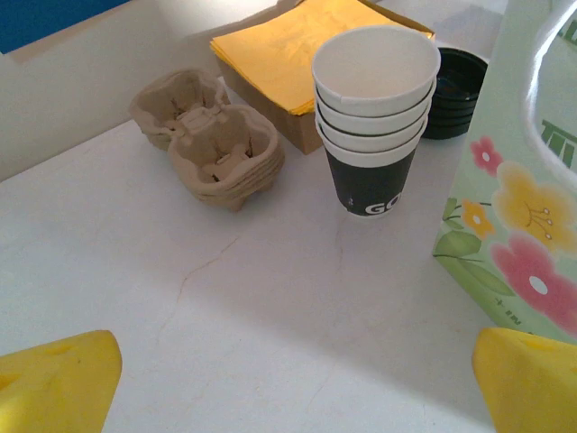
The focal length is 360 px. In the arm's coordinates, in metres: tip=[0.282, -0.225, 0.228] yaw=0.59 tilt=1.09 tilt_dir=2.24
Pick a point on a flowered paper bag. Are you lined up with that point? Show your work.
Flowered paper bag: pixel (508, 238)
Where the gripper would land if it went straight down: (336, 428)
Error right in the picture: about 0.117 m
Error up in the picture: about 0.088 m
Picture right, in the arm's axes = (cos(yaw), sin(yaw)) = (cos(0.59), sin(0.59)) = (0.831, 0.556)
Picture up, in the arm's axes = (-sin(yaw), cos(yaw)) = (-0.556, 0.831)
Move = error right * picture right + error up * picture up = 0.117 * (0.831, 0.556) + 0.088 * (-0.556, 0.831) = (0.048, 0.138) m
New position = tip + move = (0.282, -0.225) + (0.048, 0.138) = (0.330, -0.087) m
Distance to move = sqrt(0.048^2 + 0.138^2) = 0.146 m
Lined up (within 0.02 m)? 0.146 >= 0.02, so no
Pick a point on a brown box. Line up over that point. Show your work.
Brown box: pixel (299, 128)
Where the gripper would land if it went straight down: (336, 428)
Error right in the picture: about -0.015 m
Error up in the picture: about 0.282 m
Picture right, in the arm's axes = (cos(yaw), sin(yaw)) = (cos(0.59), sin(0.59)) = (0.831, 0.556)
Picture up, in the arm's axes = (-sin(yaw), cos(yaw)) = (-0.556, 0.831)
Move = error right * picture right + error up * picture up = -0.015 * (0.831, 0.556) + 0.282 * (-0.556, 0.831) = (-0.169, 0.226) m
New position = tip + move = (0.282, -0.225) + (-0.169, 0.226) = (0.113, 0.001) m
Distance to move = sqrt((-0.169)^2 + 0.226^2) = 0.282 m
Lined up already (within 0.02 m)? 0.282 >= 0.02, so no
